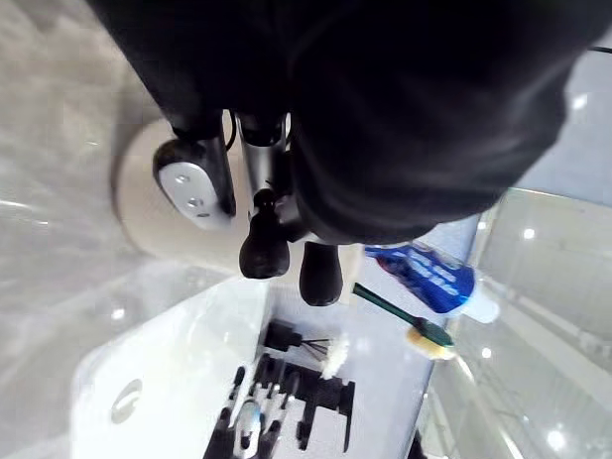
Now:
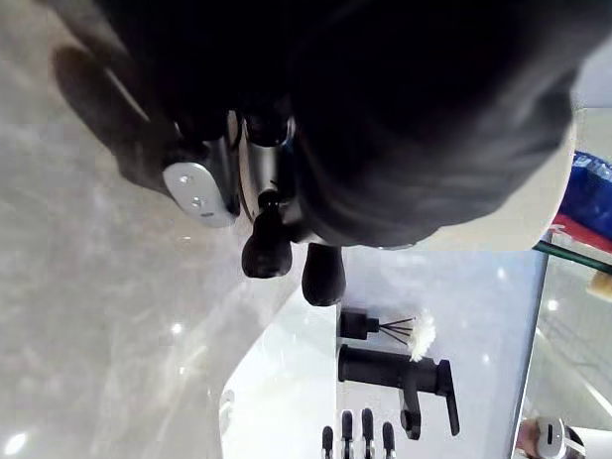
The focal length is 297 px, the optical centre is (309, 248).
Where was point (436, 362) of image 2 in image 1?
[345, 383]
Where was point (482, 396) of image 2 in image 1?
[382, 423]
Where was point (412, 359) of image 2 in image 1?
[322, 376]
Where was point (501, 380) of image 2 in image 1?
[400, 410]
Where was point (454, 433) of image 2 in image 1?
[344, 450]
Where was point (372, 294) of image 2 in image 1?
[302, 311]
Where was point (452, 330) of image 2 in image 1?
[366, 357]
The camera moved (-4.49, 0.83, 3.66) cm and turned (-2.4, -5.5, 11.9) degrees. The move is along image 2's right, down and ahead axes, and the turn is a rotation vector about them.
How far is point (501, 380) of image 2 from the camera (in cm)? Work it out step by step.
Same point in image 1: (400, 410)
Lens distortion: small
Corrected for the turn = (400, 410) rotated by (2.4, 5.5, -11.9) degrees = (461, 375)
Shift in x = 461 - 501 = -40 px
Pixels from centre = 461 - 309 = 152 px
Depth = (focal length · move right - pixels from centre · move ahead) / shift = (297 · (-4.49) - 152 · 3.66) / (-40) = (-1333.53 - 556.32) / (-40) = -1889.85 / (-40) = 47.2 cm
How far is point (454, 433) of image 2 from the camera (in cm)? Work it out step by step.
Same point in image 1: (344, 450)
Lens distortion: small
Corrected for the turn = (344, 450) rotated by (2.4, 5.5, -11.9) degrees = (412, 422)
Shift in x = 412 - 454 = -42 px
Pixels from centre = 412 - 309 = 103 px
Depth = (focal length · move right - pixels from centre · move ahead) / shift = (297 · (-4.49) - 103 · 3.66) / (-42) = (-1333.53 - 376.98) / (-42) = -1710.51 / (-42) = 40.7 cm
